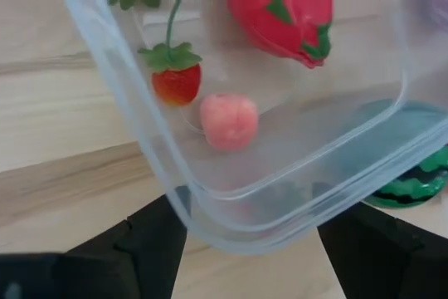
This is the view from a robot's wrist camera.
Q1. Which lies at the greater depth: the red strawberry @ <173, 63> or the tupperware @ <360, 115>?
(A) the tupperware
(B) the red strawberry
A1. (A) the tupperware

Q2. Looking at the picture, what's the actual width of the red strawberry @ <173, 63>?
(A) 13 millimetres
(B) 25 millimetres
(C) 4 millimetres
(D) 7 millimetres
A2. (B) 25 millimetres

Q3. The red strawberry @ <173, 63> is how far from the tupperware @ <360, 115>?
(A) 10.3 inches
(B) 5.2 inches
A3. (B) 5.2 inches

